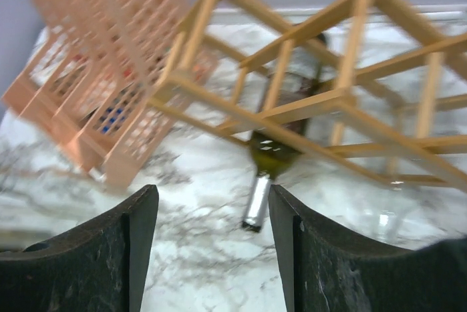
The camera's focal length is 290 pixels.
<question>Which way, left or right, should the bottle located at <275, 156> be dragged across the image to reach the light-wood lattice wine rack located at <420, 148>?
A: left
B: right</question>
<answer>B</answer>
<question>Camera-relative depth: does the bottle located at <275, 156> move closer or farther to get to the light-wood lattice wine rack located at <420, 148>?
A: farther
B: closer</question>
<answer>B</answer>
